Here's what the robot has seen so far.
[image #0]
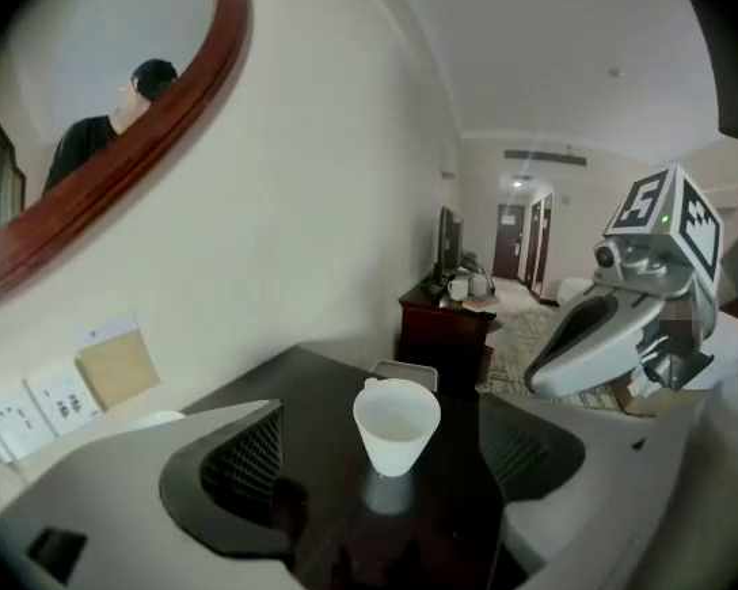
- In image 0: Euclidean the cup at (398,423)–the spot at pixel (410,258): 106.1 centimeters.
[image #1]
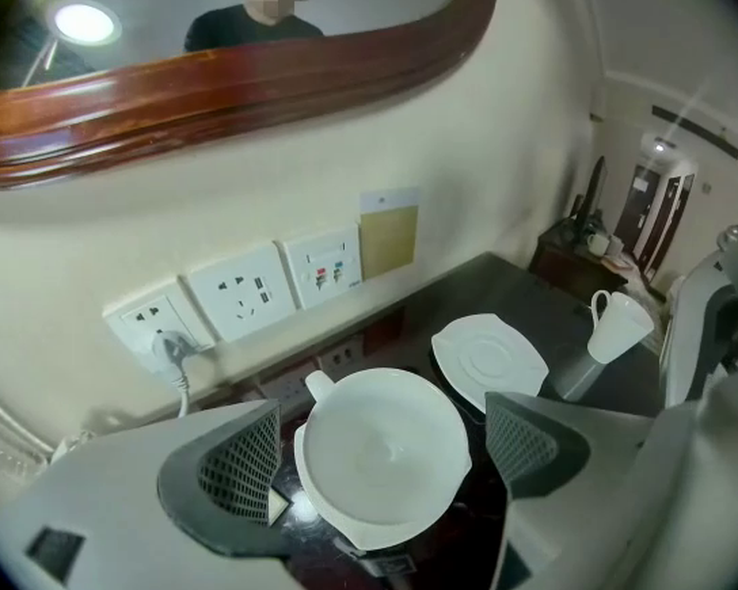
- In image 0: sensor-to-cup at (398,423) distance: 21.1 centimeters.
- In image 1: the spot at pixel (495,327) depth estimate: 26.5 centimeters.
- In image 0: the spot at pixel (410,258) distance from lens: 118.3 centimeters.
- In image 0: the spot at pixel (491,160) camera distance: 281.5 centimeters.
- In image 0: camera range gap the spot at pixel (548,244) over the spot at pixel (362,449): 254.5 centimeters.
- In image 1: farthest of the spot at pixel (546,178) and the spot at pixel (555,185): The spot at pixel (555,185).
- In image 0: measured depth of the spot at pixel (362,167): 64.4 centimeters.
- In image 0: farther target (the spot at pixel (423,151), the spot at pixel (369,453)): The spot at pixel (423,151).
